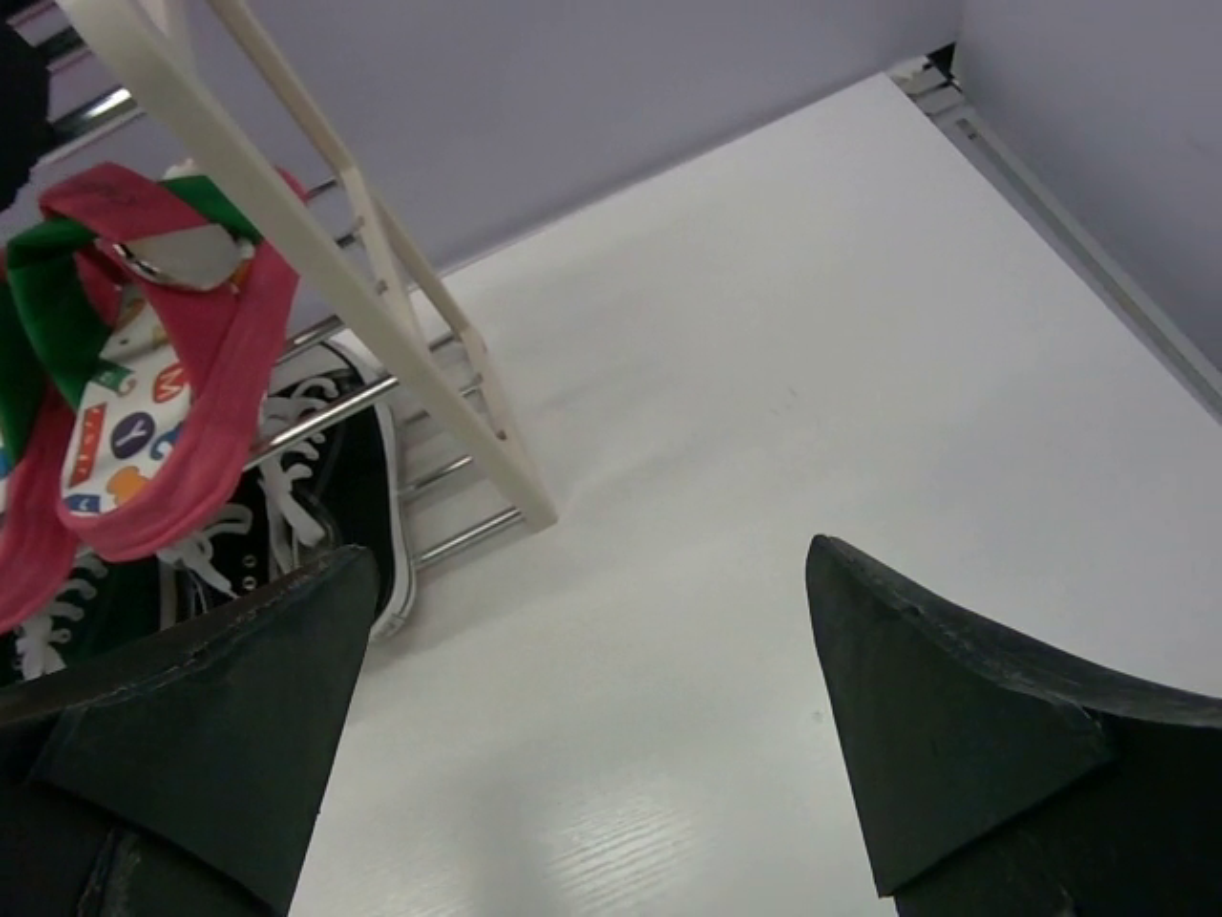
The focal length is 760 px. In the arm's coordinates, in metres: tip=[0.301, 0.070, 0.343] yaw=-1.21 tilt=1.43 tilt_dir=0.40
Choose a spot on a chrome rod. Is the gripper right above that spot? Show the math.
Chrome rod: at (506, 516)
Going straight down, the gripper lands at: (781, 793)
Offset right in the image ≈ -0.166 m
Offset up in the image ≈ 0.186 m
Image right, in the arm's axes = (cos(yaw), sin(yaw)) = (cos(-1.21), sin(-1.21)) = (0.353, -0.936)
Image up, in the arm's axes = (-sin(yaw), cos(yaw)) = (0.936, 0.353)
Move = offset right × image right + offset up × image up = -0.166 × (0.353, -0.936) + 0.186 × (0.936, 0.353) = (0.115, 0.221) m
New position = tip + move = (0.301, 0.070) + (0.115, 0.221) = (0.416, 0.291) m
Distance to move = √(0.115² + 0.221²) = 0.249 m
Lined up (within 0.02 m)? 0.249 ≥ 0.02, so no
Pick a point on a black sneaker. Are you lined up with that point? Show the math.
Black sneaker: at (333, 488)
Going straight down, the gripper lands at: (781, 793)
Offset right in the image ≈ -0.252 m
Offset up in the image ≈ 0.180 m
Image right, in the arm's axes = (cos(yaw), sin(yaw)) = (cos(-1.21), sin(-1.21)) = (0.353, -0.936)
Image up, in the arm's axes = (-sin(yaw), cos(yaw)) = (0.936, 0.353)
Move = offset right × image right + offset up × image up = -0.252 × (0.353, -0.936) + 0.180 × (0.936, 0.353) = (0.080, 0.299) m
New position = tip + move = (0.301, 0.070) + (0.080, 0.299) = (0.381, 0.369) m
Distance to move = √(0.080² + 0.299²) = 0.310 m
Lined up (within 0.02 m)? 0.310 ≥ 0.02, so no
